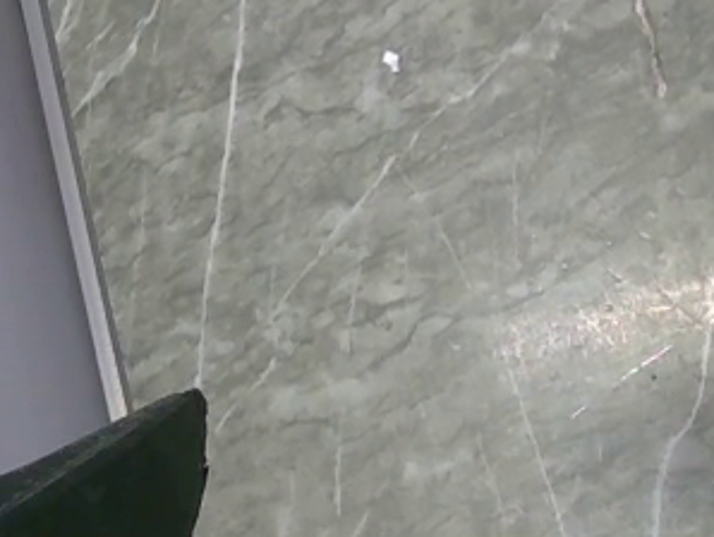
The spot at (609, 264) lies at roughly 14.7 inches from the camera.
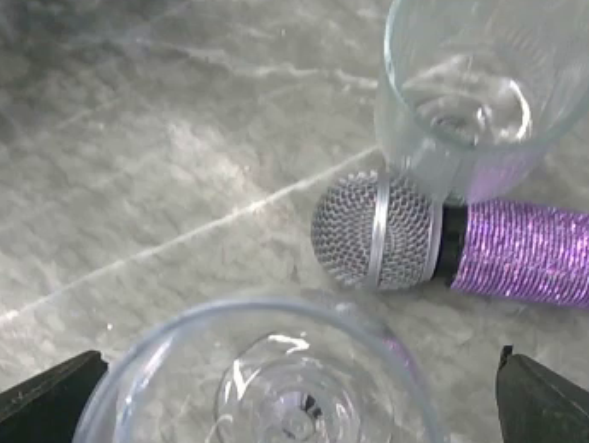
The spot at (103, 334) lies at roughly 12.2 inches from the camera.
